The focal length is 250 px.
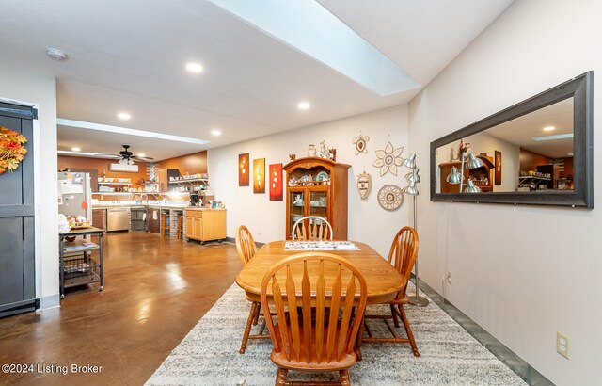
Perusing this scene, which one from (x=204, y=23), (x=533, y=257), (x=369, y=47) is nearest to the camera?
(x=533, y=257)

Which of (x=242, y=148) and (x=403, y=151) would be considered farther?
(x=242, y=148)

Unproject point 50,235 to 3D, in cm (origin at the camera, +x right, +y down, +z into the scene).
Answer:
(-272, 46, 275)

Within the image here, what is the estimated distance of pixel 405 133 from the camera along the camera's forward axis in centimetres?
378

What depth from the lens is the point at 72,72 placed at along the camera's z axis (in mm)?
2701

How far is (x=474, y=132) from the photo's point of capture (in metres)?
2.19

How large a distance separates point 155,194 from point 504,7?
9.74m

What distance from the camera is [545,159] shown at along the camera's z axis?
1.56 meters

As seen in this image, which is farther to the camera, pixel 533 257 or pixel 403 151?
pixel 403 151

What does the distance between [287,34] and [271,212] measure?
12.7ft

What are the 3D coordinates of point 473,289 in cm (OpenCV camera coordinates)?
(152, 85, 224)

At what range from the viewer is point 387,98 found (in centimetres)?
351

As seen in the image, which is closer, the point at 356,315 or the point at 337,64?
the point at 356,315

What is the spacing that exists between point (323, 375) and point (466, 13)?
278cm

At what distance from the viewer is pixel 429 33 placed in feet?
7.01

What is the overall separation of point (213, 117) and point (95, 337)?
3.34m

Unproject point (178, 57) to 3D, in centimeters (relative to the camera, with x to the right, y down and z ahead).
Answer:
(-118, -129, 244)

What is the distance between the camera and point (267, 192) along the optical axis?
224 inches

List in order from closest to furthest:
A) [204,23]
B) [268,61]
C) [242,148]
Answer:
1. [204,23]
2. [268,61]
3. [242,148]

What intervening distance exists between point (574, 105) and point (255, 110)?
139 inches

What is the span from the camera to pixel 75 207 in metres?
4.48

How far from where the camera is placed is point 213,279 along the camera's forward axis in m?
3.66

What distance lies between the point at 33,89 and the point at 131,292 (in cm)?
247
